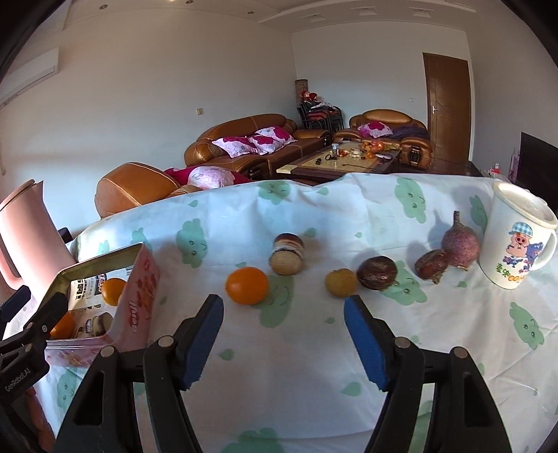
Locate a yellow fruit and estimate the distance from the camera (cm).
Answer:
(340, 282), 17.9 cm

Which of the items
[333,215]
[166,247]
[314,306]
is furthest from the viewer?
[166,247]

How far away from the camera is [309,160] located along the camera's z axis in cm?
178.0

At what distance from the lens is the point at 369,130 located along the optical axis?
2901mm

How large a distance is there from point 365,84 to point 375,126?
110.9cm

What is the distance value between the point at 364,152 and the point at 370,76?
259.0 centimetres

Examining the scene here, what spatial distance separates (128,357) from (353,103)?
443.5 cm

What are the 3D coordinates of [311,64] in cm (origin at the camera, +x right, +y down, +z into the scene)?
(63.0, -329.3, 347.2)

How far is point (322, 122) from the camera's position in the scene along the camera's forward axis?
11.506 ft

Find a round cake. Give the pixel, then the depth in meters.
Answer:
[287, 258], 0.211 meters

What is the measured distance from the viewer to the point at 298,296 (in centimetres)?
19.5

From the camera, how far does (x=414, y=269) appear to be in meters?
0.197

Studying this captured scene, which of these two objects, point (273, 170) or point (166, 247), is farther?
point (273, 170)

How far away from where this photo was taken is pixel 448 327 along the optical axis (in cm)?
12.8

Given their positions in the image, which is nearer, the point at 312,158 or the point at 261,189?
the point at 261,189

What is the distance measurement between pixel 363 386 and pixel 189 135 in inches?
112.59

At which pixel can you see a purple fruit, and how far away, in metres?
[460, 244], 0.165 metres

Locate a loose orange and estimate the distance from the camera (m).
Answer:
(247, 285), 0.184 m

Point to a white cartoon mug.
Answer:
[517,238]

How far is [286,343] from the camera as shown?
0.506 feet

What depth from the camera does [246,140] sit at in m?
2.390

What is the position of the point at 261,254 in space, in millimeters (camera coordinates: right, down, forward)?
(-21, 33, 253)
